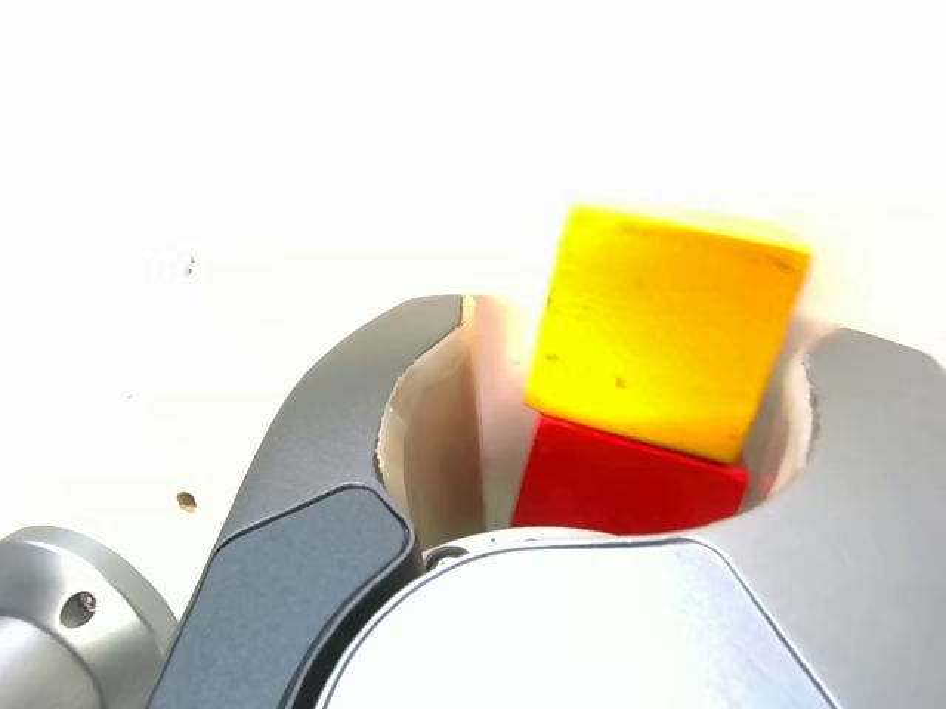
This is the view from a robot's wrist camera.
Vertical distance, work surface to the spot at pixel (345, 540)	9.0 centimetres
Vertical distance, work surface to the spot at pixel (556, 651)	10.0 centimetres
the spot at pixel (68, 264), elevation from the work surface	0.0 centimetres
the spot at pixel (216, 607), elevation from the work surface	10.0 centimetres
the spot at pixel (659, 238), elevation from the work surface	3.9 centimetres
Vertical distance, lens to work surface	14.2 centimetres
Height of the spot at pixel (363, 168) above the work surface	0.0 centimetres
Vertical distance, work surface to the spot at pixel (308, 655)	10.3 centimetres
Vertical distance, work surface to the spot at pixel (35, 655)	3.2 centimetres
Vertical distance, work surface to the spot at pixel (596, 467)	3.9 centimetres
